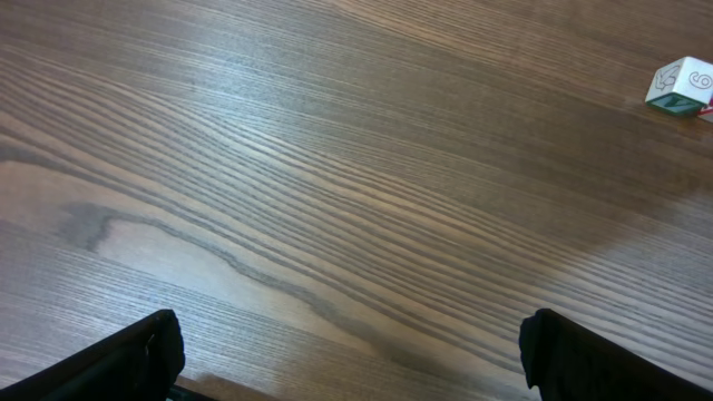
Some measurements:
Relative to the gripper, where exactly is the pale wooden cube at pixel <680, 95>: left/right, above/below, ahead/behind? Measure in cm. Right 25.1 centimeters, up 2.4 centimeters, forward 21.7 centimeters.
